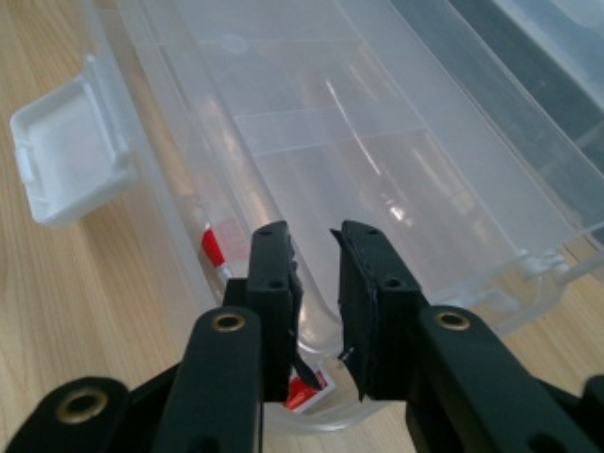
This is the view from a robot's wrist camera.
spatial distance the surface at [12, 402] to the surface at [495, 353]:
21.5cm
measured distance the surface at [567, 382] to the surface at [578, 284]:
10.5cm
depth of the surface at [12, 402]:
18.5cm
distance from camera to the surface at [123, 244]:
24.6cm
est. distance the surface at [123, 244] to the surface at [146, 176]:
9.6cm
